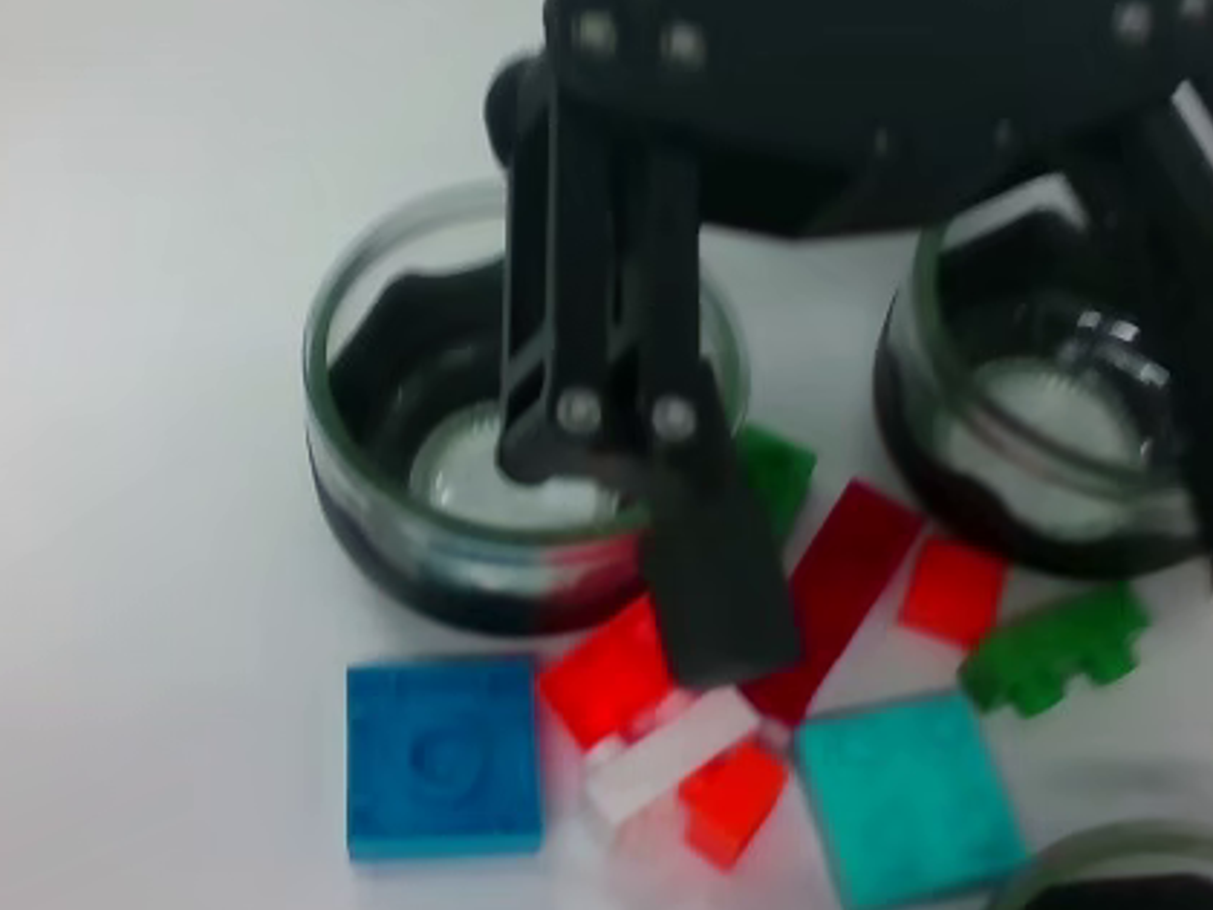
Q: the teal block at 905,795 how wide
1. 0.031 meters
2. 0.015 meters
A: 1
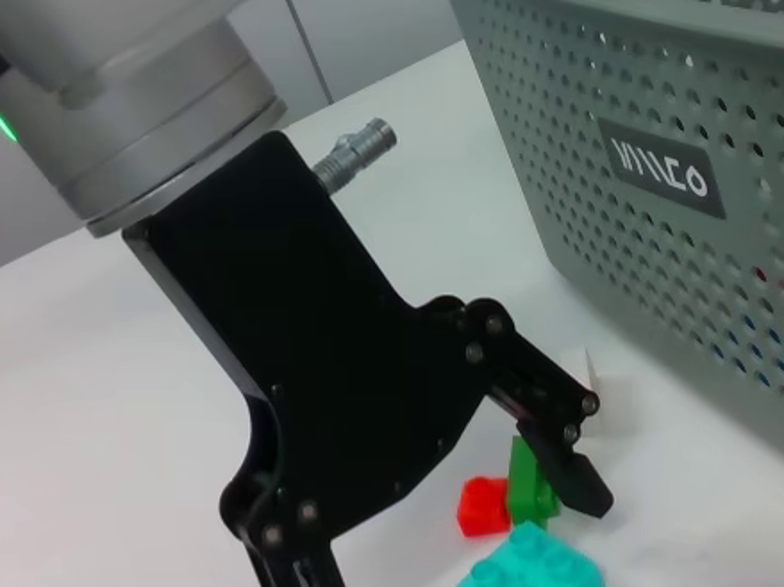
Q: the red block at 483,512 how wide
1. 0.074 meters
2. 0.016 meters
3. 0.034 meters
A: 2
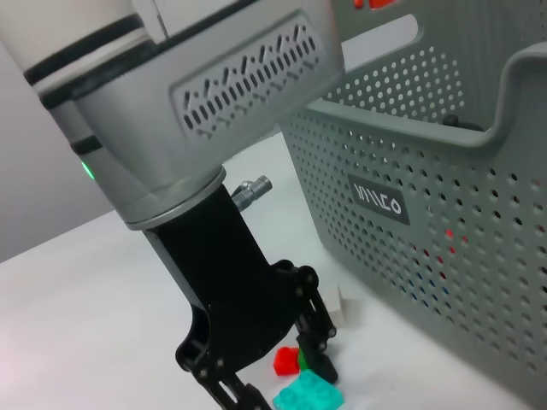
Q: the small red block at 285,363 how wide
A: 0.015 meters
